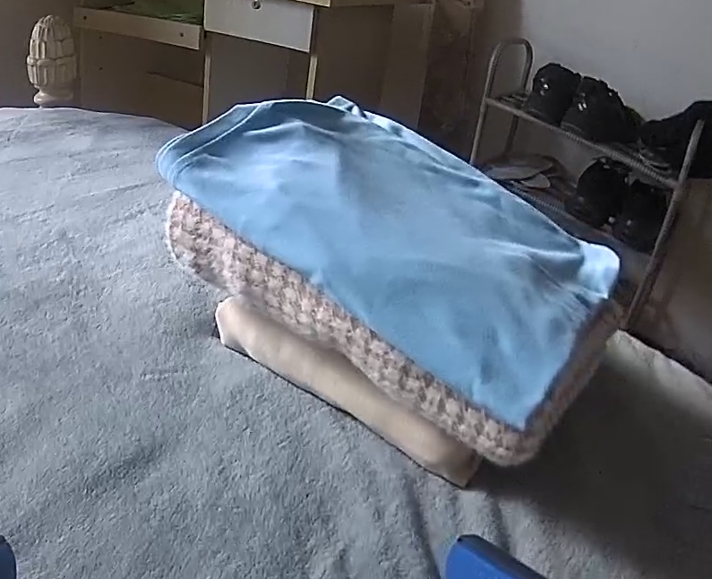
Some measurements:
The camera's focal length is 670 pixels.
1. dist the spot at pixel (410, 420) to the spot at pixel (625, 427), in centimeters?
approx. 20.5 cm
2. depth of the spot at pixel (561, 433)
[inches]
approx. 18.5 in
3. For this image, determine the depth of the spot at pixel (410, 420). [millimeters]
approx. 407 mm
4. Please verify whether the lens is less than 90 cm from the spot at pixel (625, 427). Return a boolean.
true
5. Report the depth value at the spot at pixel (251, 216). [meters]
approx. 0.392 m
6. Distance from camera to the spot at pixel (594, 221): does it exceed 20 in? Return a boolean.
true
